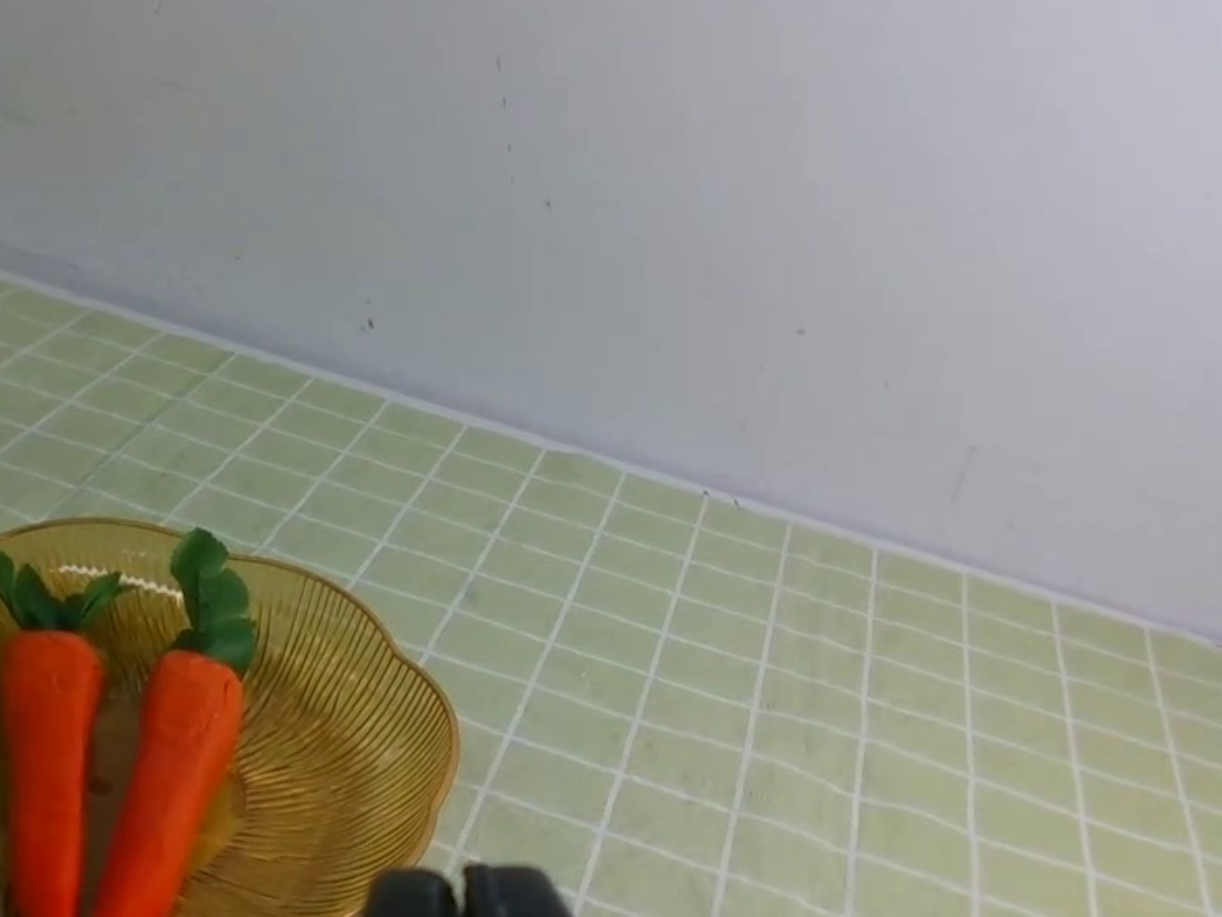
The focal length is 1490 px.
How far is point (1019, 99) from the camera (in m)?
0.717
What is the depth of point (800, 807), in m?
0.628
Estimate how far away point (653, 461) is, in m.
0.874
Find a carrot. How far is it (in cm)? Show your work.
Pixel: (195, 681)
Opposite edges: (138, 746), (228, 768)
Apparent span = sqrt((228 - 138)^2 + (768 - 746)^2) = 93 px
Physical span ≈ 3.3 cm
Depth = focal length * physical span / apparent span = 1490 * 3.3 / 93 = 52.9 cm
